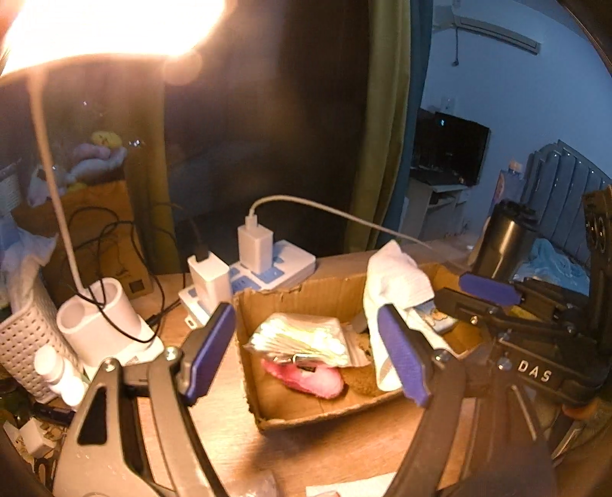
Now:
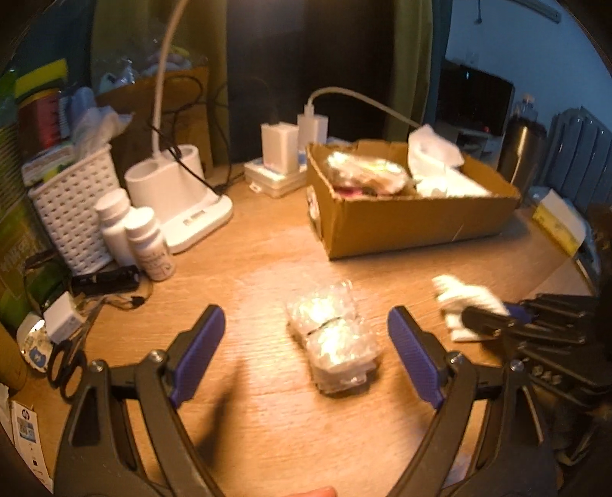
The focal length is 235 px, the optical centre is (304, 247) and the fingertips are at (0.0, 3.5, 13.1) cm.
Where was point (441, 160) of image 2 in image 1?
[406, 300]
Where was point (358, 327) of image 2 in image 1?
out of view
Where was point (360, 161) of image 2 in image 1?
[296, 329]
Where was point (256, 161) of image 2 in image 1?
[191, 290]
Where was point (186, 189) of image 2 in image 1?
[115, 336]
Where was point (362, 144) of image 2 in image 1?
[307, 284]
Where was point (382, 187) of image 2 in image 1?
[322, 363]
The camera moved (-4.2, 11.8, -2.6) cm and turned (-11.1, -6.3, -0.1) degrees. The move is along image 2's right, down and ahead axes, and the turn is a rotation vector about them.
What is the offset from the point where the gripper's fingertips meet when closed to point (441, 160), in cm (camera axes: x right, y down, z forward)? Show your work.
Match in image 1: (406, 300)
Lens distortion: too large to triangulate
Depth ~ 23.8 cm
Right of the camera ~ 16.8 cm
Down from the camera ~ -10.7 cm
From the fingertips = (right, down, depth) - fingertips = (16.8, -10.7, 23.8) - (0.0, 3.5, 13.1) = (16.8, -14.2, 10.7) cm
Would closing now pinch that exact spot? no
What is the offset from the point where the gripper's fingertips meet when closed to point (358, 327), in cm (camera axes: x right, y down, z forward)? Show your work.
Match in image 1: out of view, so can't triangulate
Depth ~ 12.8 cm
Right of the camera ~ 3.2 cm
Down from the camera ~ 4.6 cm
From the fingertips = (right, down, depth) - fingertips = (3.2, 4.6, 12.8) - (0.0, 3.5, 13.1) = (3.2, 1.1, -0.3) cm
Would closing now pinch that exact spot? maybe
